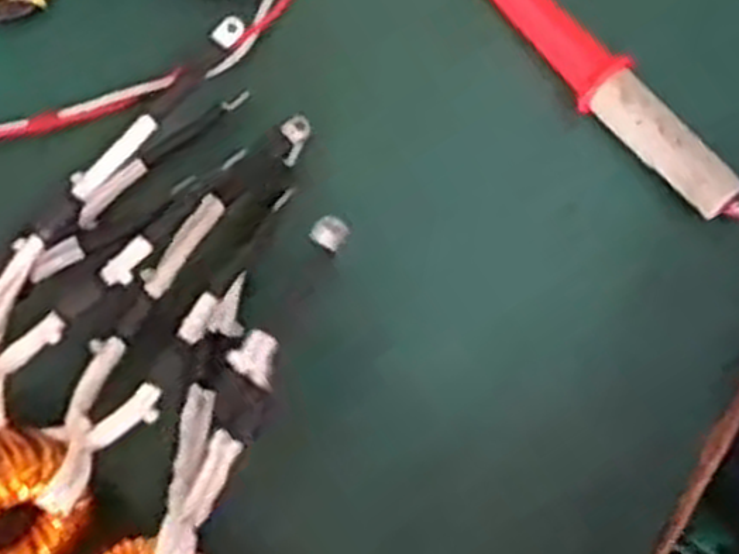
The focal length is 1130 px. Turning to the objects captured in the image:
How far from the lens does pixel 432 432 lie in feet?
2.094

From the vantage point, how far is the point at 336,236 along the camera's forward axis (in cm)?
60.7

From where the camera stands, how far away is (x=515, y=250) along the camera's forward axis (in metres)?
0.656

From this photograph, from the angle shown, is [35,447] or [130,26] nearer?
[35,447]

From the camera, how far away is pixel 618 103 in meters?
0.632

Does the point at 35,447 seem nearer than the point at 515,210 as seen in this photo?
Yes

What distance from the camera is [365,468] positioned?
2.093 feet

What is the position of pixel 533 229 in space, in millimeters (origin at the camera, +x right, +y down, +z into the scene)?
(97, -28, 658)

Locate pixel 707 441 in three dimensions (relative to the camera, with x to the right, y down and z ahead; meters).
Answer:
(0.185, 0.089, 0.615)

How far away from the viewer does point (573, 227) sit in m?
0.658

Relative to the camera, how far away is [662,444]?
2.024ft

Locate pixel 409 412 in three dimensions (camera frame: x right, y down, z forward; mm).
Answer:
(23, 75, 640)

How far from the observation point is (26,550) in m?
0.579

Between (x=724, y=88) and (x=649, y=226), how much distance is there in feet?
0.336

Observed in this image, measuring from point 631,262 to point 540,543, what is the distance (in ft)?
0.541

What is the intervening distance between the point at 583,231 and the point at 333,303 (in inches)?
5.95

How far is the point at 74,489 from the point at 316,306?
16.1 centimetres

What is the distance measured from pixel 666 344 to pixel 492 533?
0.142 m

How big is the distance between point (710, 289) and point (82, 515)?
35.9 cm

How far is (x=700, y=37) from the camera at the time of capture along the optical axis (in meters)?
0.675
